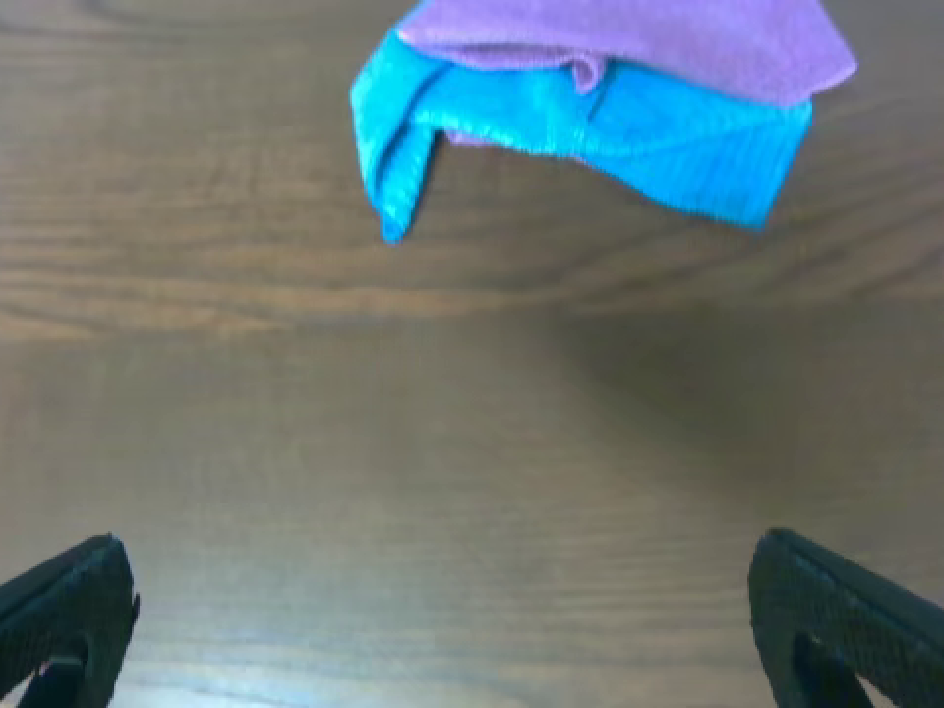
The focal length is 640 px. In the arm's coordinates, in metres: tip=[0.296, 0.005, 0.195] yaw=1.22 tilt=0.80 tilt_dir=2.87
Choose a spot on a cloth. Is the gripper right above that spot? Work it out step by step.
Cloth: pixel (760, 50)
Where the gripper would land: (468, 591)
Gap right in the picture ≈ 0.144 m
Gap up in the picture ≈ 0.240 m
Picture right, in the arm's axes = (cos(yaw), sin(yaw)) = (cos(1.22), sin(1.22)) = (0.344, 0.939)
Picture up, in the arm's axes = (-sin(yaw), cos(yaw)) = (-0.939, 0.344)
Move = gap right × picture right + gap up × picture up = 0.144 × (0.344, 0.939) + 0.240 × (-0.939, 0.344) = (-0.176, 0.218) m
Target = tip + move = (0.296, 0.005) + (-0.176, 0.218) = (0.120, 0.223) m
Distance to move = √((-0.176)² + 0.218²) = 0.280 m
Lined up (within 0.02 m)? 0.280 ≥ 0.02, so no
